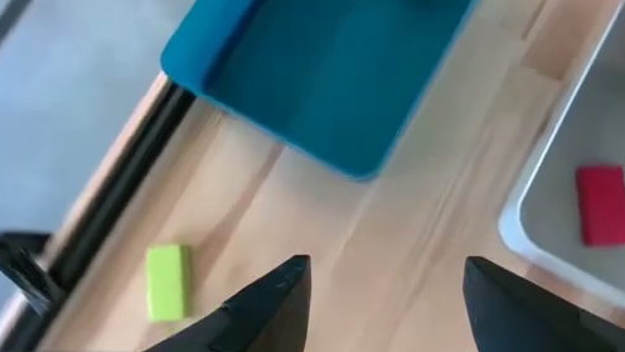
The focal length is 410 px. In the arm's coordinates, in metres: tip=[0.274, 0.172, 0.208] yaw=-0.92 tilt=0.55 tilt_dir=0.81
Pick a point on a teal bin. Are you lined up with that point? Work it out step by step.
Teal bin: pixel (311, 51)
Where the gripper would land: (398, 282)
Error right in the picture ~ -0.072 m
Error up in the picture ~ 0.201 m
Picture right, in the arm's axes = (cos(yaw), sin(yaw)) = (cos(-0.92), sin(-0.92)) = (0.606, -0.796)
Picture up, in the arm's axes = (-sin(yaw), cos(yaw)) = (0.796, 0.606)
Move = error right * picture right + error up * picture up = -0.072 * (0.606, -0.796) + 0.201 * (0.796, 0.606) = (0.116, 0.179) m
New position = tip + move = (0.274, 0.172) + (0.116, 0.179) = (0.390, 0.351) m
Length of the move = sqrt(0.116**2 + 0.179**2) = 0.213 m
Lined up (within 0.02 m)? 0.213 >= 0.02, so no
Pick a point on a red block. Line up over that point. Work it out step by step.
Red block: pixel (600, 178)
Where the gripper would land: (398, 282)
Error right in the picture ~ 0.156 m
Error up in the picture ~ 0.077 m
Picture right, in the arm's axes = (cos(yaw), sin(yaw)) = (cos(-0.92), sin(-0.92)) = (0.606, -0.796)
Picture up, in the arm's axes = (-sin(yaw), cos(yaw)) = (0.796, 0.606)
Move = error right * picture right + error up * picture up = 0.156 * (0.606, -0.796) + 0.077 * (0.796, 0.606) = (0.156, -0.078) m
New position = tip + move = (0.274, 0.172) + (0.156, -0.078) = (0.430, 0.094) m
Length of the move = sqrt(0.156**2 + (-0.078)**2) = 0.174 m
Already lined up (within 0.02 m)? 0.174 >= 0.02, so no
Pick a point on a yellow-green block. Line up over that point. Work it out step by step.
Yellow-green block: pixel (169, 258)
Where the gripper would land: (398, 282)
Error right in the picture ~ -0.182 m
Error up in the picture ~ 0.020 m
Picture right, in the arm's axes = (cos(yaw), sin(yaw)) = (cos(-0.92), sin(-0.92)) = (0.606, -0.796)
Picture up, in the arm's axes = (-sin(yaw), cos(yaw)) = (0.796, 0.606)
Move = error right * picture right + error up * picture up = -0.182 * (0.606, -0.796) + 0.020 * (0.796, 0.606) = (-0.094, 0.157) m
New position = tip + move = (0.274, 0.172) + (-0.094, 0.157) = (0.180, 0.329) m
Length of the move = sqrt((-0.094)**2 + 0.157**2) = 0.183 m
Already lined up (within 0.02 m)? 0.183 >= 0.02, so no
